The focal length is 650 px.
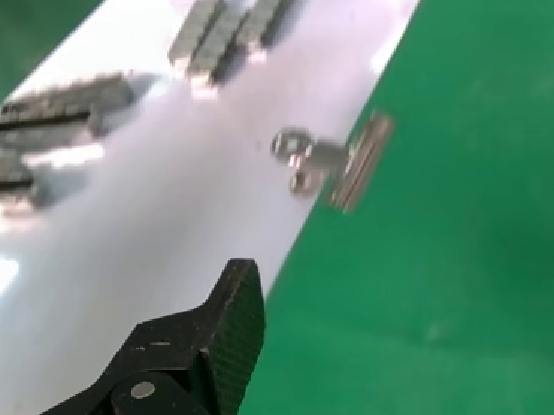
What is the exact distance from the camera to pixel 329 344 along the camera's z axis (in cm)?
32.1

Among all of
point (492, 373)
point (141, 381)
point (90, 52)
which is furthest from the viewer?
point (90, 52)

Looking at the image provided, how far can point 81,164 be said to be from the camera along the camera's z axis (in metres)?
0.65

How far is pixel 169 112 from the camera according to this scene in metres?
0.68

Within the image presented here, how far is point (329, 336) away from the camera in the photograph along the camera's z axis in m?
0.32

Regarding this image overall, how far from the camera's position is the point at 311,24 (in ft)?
2.37

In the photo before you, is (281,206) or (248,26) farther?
(248,26)

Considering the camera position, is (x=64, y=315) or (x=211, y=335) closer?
(x=211, y=335)

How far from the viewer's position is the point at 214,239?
53.7 cm

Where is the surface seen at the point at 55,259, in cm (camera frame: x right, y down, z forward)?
(-17.0, 4.2, 56.2)

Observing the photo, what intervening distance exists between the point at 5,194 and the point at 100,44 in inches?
10.32

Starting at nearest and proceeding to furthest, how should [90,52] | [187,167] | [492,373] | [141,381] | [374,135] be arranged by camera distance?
[141,381] → [492,373] → [374,135] → [187,167] → [90,52]

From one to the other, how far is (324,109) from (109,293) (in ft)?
0.82

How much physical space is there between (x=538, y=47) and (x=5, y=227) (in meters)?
0.46

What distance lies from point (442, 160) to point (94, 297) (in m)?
0.29

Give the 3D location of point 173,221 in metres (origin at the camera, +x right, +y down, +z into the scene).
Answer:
(-0.081, 0.012, 0.564)

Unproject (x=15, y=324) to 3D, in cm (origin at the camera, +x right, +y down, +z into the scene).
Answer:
(-18.4, 8.6, 51.8)

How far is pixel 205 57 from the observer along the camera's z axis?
709 mm

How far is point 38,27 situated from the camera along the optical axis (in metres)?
2.25

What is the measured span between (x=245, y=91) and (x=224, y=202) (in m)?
0.15

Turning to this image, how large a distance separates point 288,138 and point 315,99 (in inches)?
8.49

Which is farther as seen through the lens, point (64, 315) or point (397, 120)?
point (64, 315)

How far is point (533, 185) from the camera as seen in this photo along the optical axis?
0.34 m
